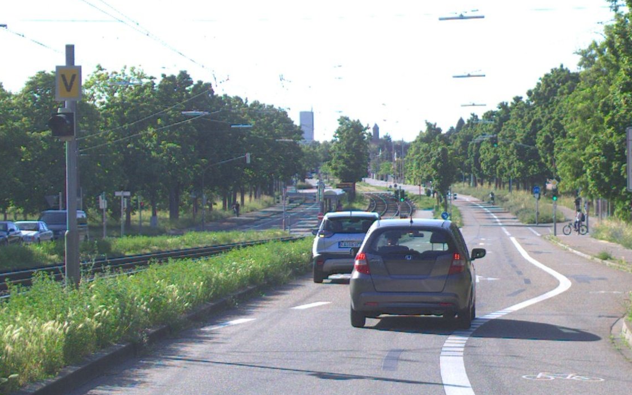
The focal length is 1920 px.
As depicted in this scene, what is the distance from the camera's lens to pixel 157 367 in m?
19.6

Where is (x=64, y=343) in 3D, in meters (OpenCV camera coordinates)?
(-2.23, 1.28, 17.11)

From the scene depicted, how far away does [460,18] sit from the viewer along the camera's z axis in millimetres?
66604

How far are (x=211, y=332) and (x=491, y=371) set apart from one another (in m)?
6.50

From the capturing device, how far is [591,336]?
26.0 m

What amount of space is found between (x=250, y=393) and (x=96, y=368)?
1.78m

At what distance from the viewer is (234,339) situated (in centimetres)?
2436

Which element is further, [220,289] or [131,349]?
[220,289]

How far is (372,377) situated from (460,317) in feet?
23.6

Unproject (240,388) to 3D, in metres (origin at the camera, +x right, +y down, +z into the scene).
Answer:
(-0.68, 1.71, 17.31)

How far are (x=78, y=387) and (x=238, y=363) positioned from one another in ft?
13.0

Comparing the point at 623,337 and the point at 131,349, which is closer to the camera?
the point at 131,349

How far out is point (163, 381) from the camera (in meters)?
18.0

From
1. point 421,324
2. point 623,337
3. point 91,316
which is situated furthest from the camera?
point 421,324

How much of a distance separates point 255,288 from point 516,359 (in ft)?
47.5

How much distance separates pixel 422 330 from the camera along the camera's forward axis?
2619 centimetres

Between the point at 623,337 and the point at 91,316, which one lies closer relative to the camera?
the point at 91,316

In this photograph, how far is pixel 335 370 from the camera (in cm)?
1948

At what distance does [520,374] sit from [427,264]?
619 cm

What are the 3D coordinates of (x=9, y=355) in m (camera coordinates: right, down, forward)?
(-2.38, 1.22, 15.04)

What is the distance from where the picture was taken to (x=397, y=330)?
26.1m

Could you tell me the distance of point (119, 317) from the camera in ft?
66.8

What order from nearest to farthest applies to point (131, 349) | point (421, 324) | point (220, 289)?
point (131, 349)
point (421, 324)
point (220, 289)
